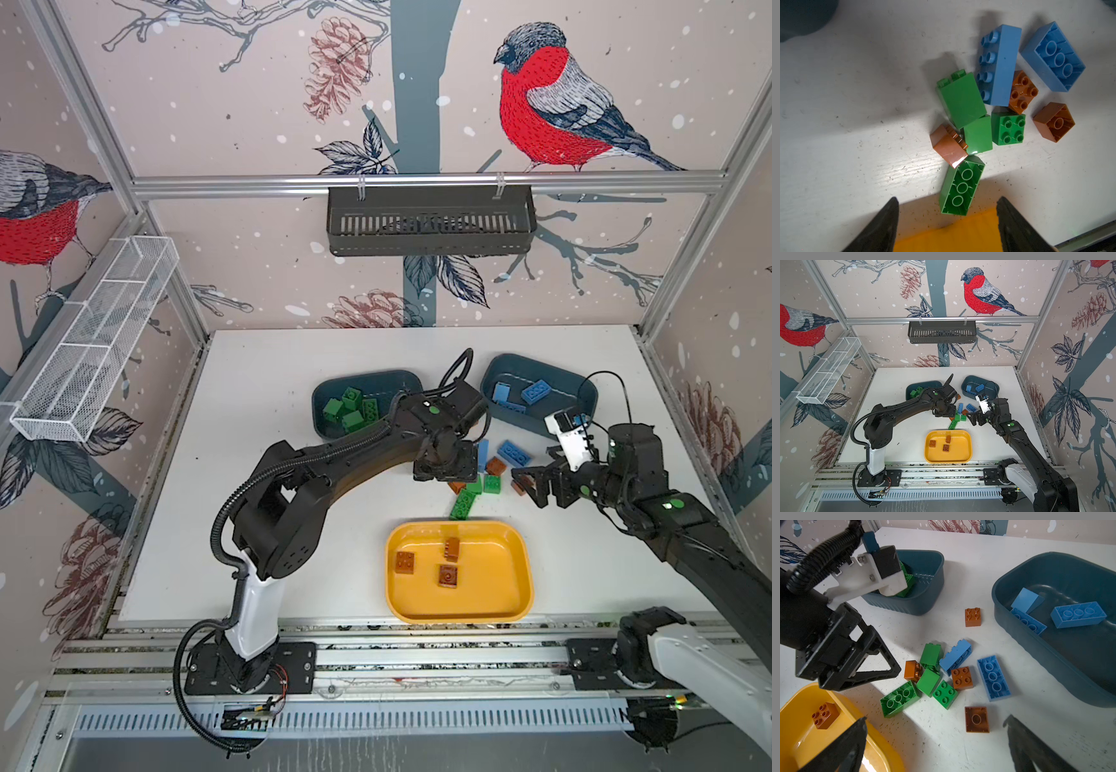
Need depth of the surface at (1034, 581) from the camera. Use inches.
12.4 inches
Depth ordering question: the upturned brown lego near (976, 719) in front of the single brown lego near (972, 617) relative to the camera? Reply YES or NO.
YES
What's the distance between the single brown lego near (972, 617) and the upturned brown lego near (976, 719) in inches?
7.0 inches
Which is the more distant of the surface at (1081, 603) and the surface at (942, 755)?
the surface at (1081, 603)
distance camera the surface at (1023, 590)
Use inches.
11.1 inches
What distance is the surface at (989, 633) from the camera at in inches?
11.6 inches
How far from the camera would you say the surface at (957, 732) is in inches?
8.9 inches
